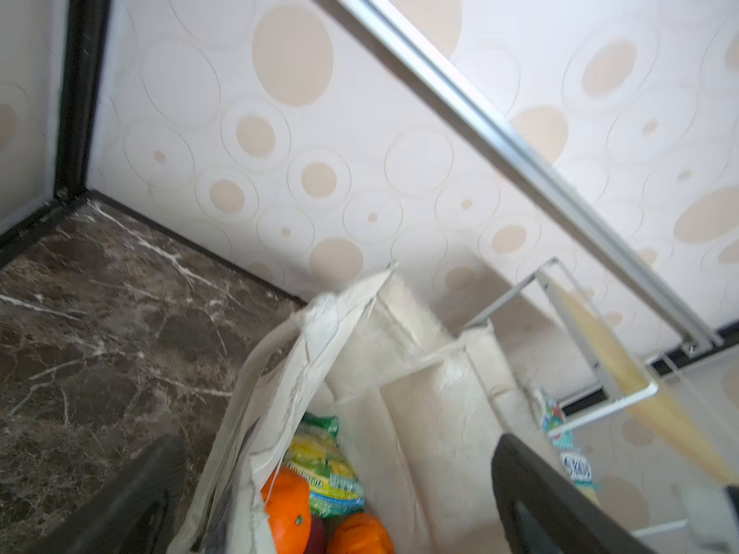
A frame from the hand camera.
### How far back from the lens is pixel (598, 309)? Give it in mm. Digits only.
712

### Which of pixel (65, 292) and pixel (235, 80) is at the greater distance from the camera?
pixel (235, 80)

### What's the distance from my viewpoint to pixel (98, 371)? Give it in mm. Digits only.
316

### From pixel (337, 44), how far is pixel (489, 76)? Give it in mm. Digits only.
202

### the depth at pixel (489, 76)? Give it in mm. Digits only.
425

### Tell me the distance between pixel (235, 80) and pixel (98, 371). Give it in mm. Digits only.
379

